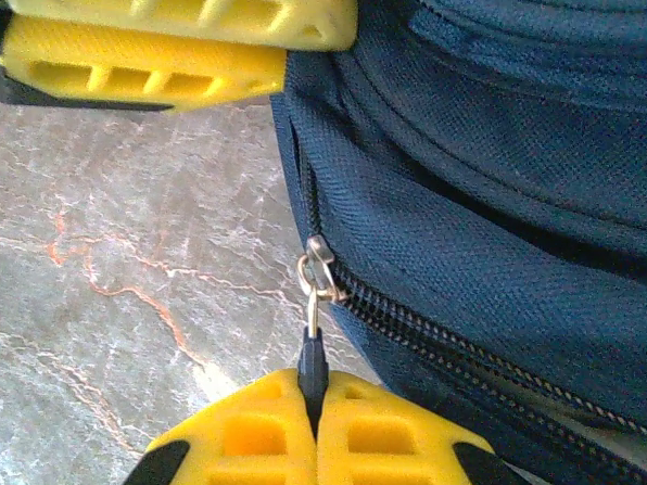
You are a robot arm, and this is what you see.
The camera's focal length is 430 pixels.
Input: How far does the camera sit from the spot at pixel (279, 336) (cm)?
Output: 15.2
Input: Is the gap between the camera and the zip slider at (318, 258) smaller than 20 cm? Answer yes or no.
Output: Yes
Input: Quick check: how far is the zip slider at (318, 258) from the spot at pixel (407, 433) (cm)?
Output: 4.7
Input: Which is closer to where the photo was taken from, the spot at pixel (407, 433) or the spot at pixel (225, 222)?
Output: spot at pixel (407, 433)
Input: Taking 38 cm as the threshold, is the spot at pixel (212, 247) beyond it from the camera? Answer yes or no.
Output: No
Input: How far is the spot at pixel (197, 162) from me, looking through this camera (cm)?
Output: 18.4
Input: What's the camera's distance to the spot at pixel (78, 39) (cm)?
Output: 7.2
